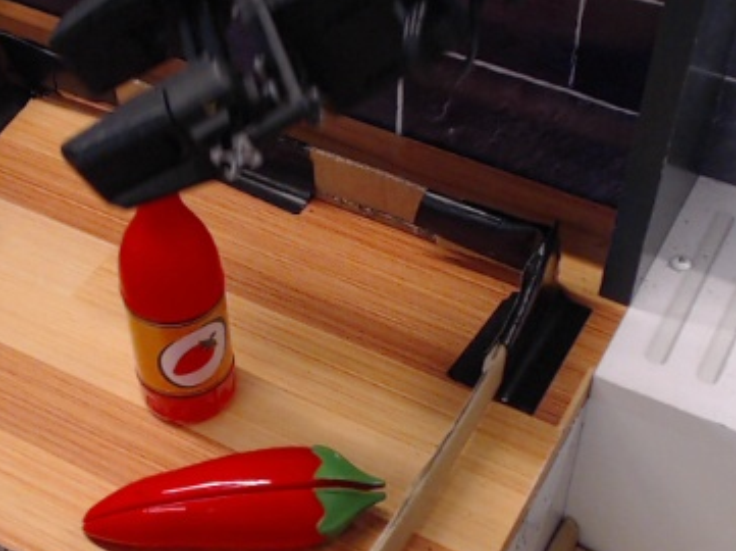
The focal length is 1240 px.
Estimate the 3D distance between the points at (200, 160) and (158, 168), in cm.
1.7
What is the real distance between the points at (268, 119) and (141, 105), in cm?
3.5
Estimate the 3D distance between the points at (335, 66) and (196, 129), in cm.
5.0
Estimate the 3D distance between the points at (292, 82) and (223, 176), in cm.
3.6
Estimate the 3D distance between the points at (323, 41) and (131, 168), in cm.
6.3
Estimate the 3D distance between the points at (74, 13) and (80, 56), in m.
0.01
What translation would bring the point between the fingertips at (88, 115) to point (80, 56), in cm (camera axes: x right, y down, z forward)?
-0.5, -2.0, 1.6
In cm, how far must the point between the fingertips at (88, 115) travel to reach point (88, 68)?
2.6
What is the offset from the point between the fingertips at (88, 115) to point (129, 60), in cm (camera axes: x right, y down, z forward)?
0.9, -1.9, 2.0
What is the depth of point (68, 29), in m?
0.37
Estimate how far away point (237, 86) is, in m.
0.32
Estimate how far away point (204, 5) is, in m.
0.35
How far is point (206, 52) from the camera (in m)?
0.34
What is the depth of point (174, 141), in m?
0.33
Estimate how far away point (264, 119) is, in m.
0.31
